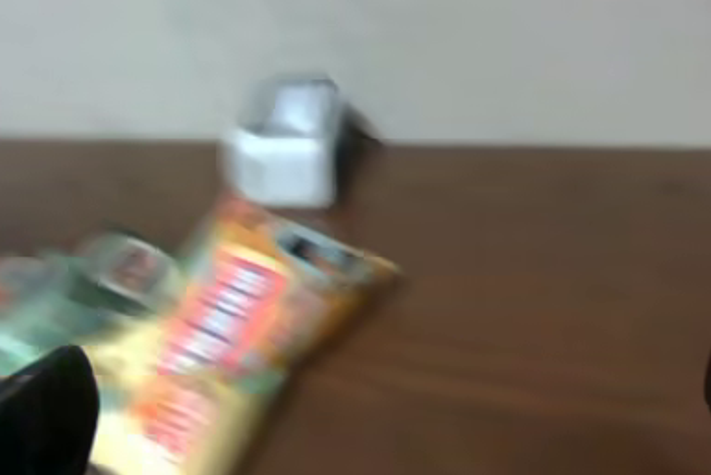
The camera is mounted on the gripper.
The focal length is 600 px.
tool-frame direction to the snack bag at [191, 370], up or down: down
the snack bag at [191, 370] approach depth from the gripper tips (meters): 0.164
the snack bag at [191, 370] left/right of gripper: left
